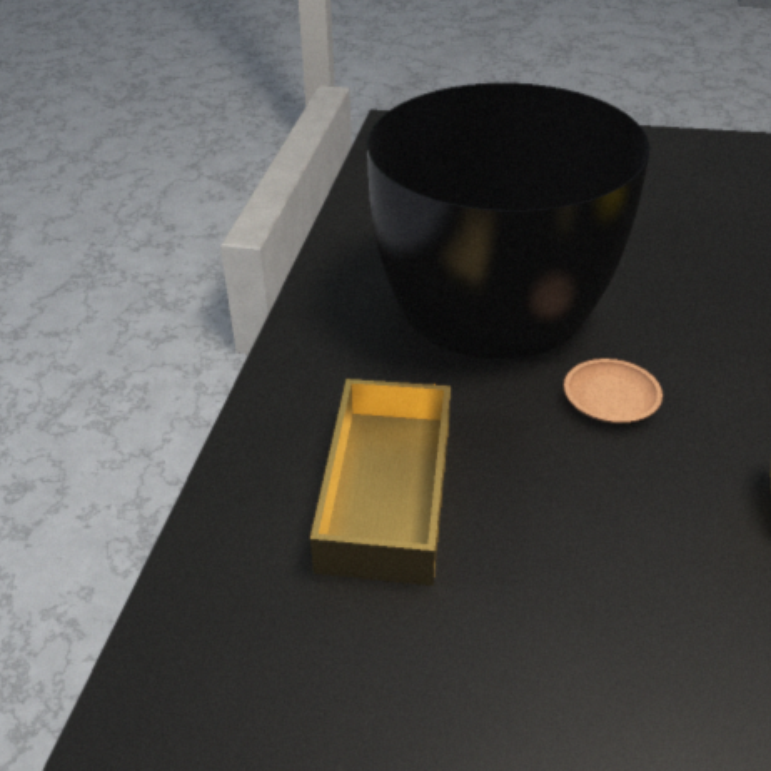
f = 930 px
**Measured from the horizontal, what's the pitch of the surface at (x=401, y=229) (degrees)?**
87

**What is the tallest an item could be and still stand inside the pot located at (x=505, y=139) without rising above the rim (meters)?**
0.118

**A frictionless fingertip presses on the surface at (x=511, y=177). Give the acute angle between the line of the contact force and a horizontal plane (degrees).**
10

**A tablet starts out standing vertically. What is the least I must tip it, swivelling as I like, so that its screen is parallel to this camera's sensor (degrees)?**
41

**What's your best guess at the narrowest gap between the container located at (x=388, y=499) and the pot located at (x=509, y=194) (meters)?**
0.051

